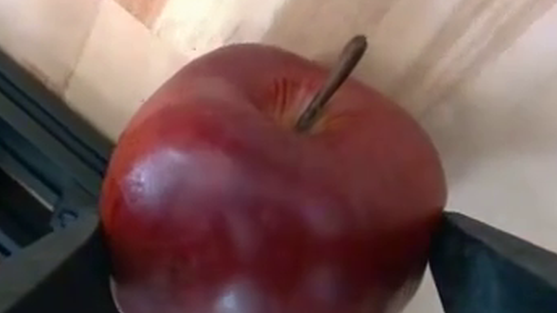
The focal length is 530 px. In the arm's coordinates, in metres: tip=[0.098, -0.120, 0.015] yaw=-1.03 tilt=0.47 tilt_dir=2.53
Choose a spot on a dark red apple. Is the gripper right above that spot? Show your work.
Dark red apple: pixel (271, 216)
Going straight down, the gripper lands at: (274, 231)
Offset right in the picture ~ 0.005 m
Offset up in the picture ~ 0.019 m
Picture right, in the arm's axes = (cos(yaw), sin(yaw)) = (cos(-1.03), sin(-1.03)) = (0.515, -0.857)
Picture up, in the arm's axes = (-sin(yaw), cos(yaw)) = (0.857, 0.515)
Move = offset right * picture right + offset up * picture up = 0.005 * (0.515, -0.857) + 0.019 * (0.857, 0.515) = (0.019, 0.006) m
New position = tip + move = (0.098, -0.120) + (0.019, 0.006) = (0.117, -0.114) m
Distance to move = sqrt(0.019**2 + 0.006**2) = 0.01992 m
Lined up (within 0.02 m)? 0.01992 < 0.02, so yes
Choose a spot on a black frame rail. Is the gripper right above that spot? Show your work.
Black frame rail: pixel (12, 184)
Going straight down, the gripper lands at: (274, 231)
Offset right in the picture ~ -0.098 m
Offset up in the picture ~ -0.029 m, after correcting for the viewing angle (in raw pixels, the point is above the landing spot)
Picture right, in the arm's axes = (cos(yaw), sin(yaw)) = (cos(-1.03), sin(-1.03)) = (0.515, -0.857)
Picture up, in the arm's axes = (-sin(yaw), cos(yaw)) = (0.857, 0.515)
Move = offset right * picture right + offset up * picture up = -0.098 * (0.515, -0.857) + (-0.029) * (0.857, 0.515) = (-0.075, 0.069) m
New position = tip + move = (0.098, -0.120) + (-0.075, 0.069) = (0.023, -0.051) m
Distance to move = sqrt((-0.075)**2 + 0.069**2) = 0.102 m
Lined up (within 0.02 m)? 0.102 >= 0.02, so no
